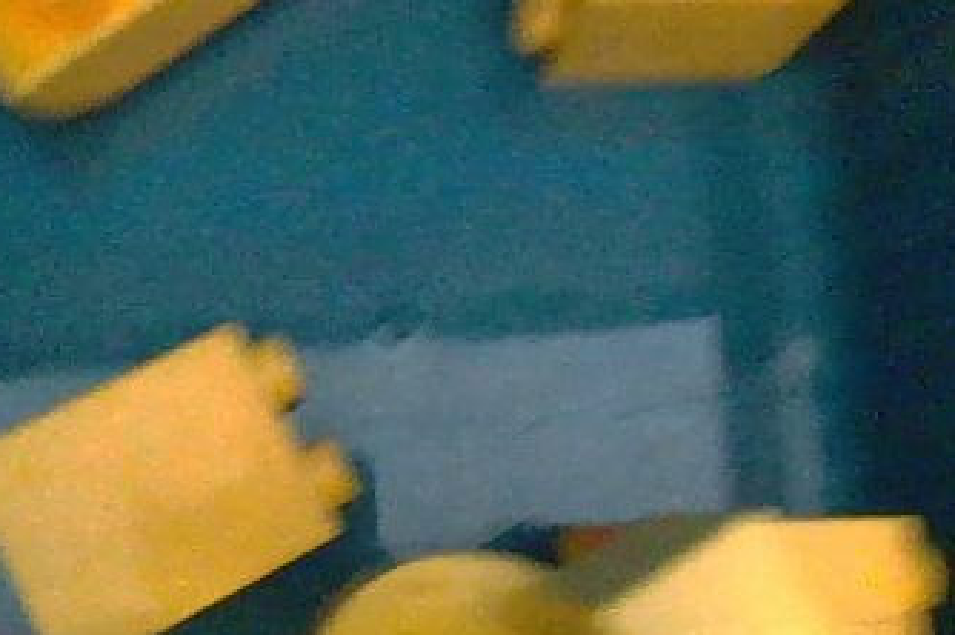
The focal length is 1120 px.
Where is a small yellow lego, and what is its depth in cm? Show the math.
Position in the image: (155, 493)
Opposite edges: (9, 569), (291, 429)
Size in pixels = sqrt((291 - 9)**2 + (569 - 429)**2) = 315 px
True size ~ 3.8 cm
Distance from the camera = focal length * true size / size in pixels = 1120 * 3.8 / 315 = 13.5 cm
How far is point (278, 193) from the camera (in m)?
0.167
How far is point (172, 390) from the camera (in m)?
0.144
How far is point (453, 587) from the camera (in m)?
0.131
